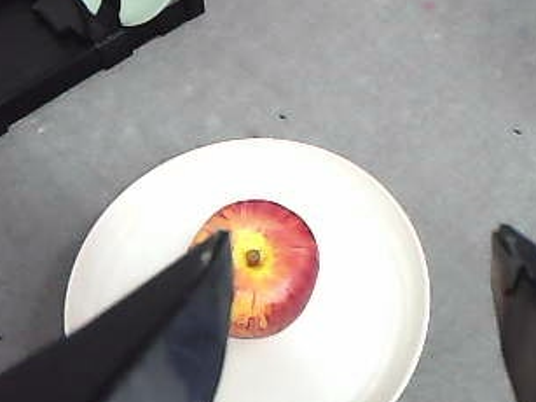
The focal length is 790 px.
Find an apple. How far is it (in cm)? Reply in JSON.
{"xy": [259, 264], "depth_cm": 44.0}
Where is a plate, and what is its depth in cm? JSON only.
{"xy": [351, 373], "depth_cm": 43.9}
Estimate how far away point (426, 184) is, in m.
0.526
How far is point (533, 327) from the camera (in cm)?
10.8
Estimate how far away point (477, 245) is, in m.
0.499
